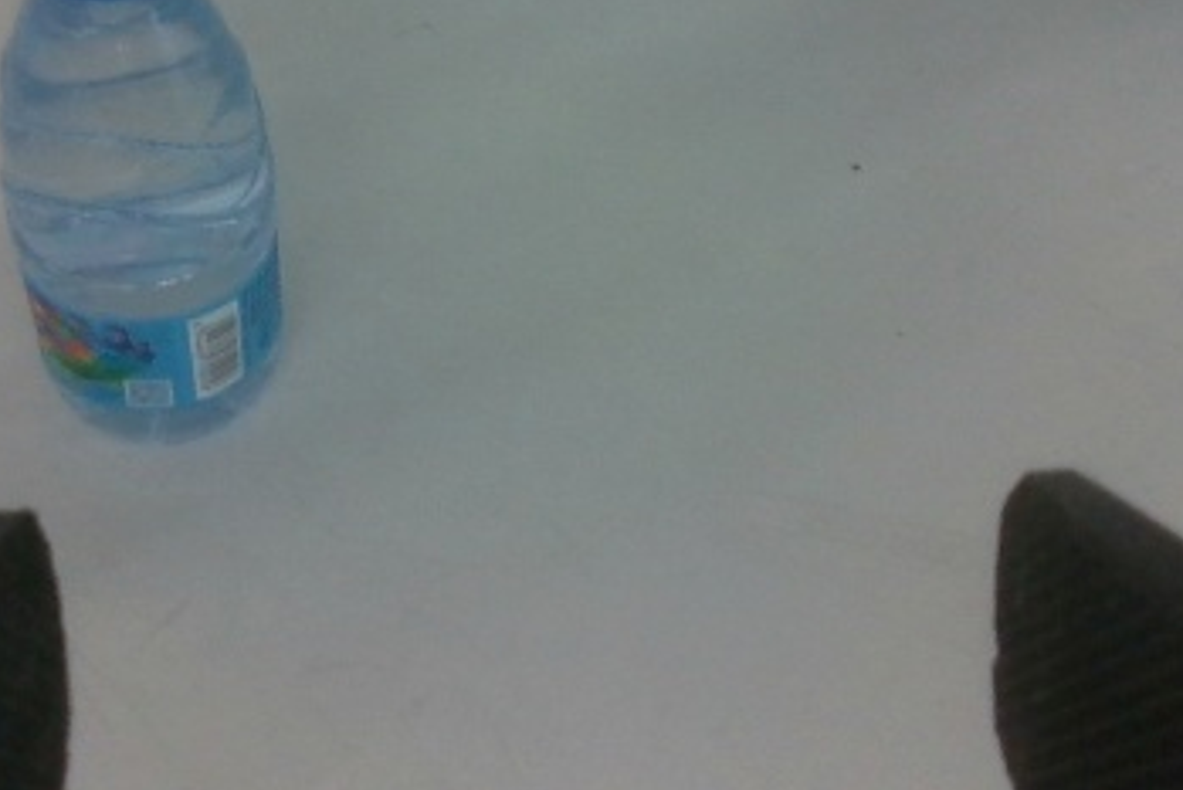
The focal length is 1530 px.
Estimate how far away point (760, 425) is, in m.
0.441
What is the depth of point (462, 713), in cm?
37.6
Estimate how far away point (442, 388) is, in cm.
44.7
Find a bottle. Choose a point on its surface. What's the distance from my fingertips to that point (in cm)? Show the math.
Where the fingertips would meet: at (544, 610), depth ≈ 11.9 cm
Bottle: at (130, 106), depth ≈ 34.1 cm
Forward = object depth - fingertip depth = 34.1 - 11.9 = 22.2 cm
Right of the fingertips ≈ -8.4 cm
Down from the fingertips ≈ -5.4 cm
Straight-line distance = √(forward² + right² + down²) = √(22.2² + (-8.4)² + (-5.4)²) = 24.3 cm
